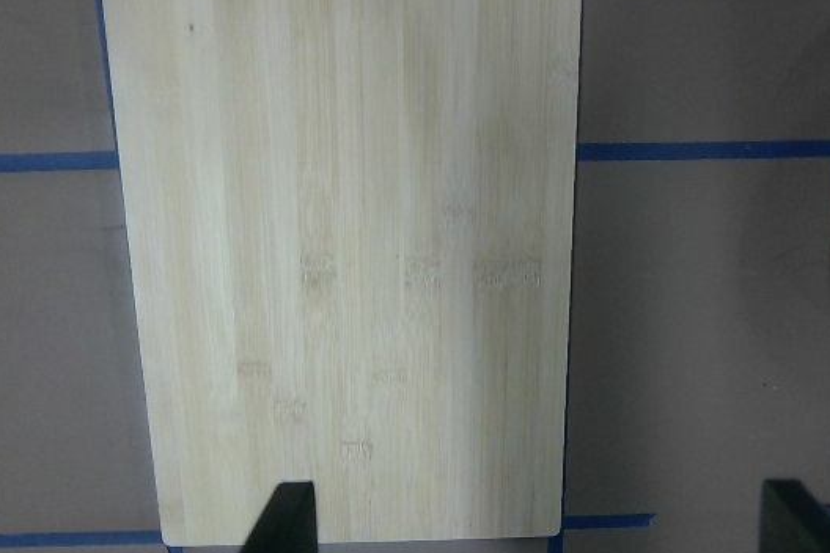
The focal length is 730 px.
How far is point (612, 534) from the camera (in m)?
0.466
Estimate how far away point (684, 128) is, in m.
0.401
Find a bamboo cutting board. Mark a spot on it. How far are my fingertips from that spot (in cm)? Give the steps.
Where the fingertips would meet: at (532, 500), depth ≈ 16.0 cm
Bamboo cutting board: at (348, 157), depth ≈ 38.4 cm
Forward = object depth − fingertip depth = 38.4 − 16.0 = 22.4 cm
Right of the fingertips ≈ -8.1 cm
Down from the fingertips ≈ -10.0 cm
Total distance = √(forward² + right² + down²) = √(22.4² + (-8.1)² + (-10.0)²) = 25.8 cm
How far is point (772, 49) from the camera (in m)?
0.392
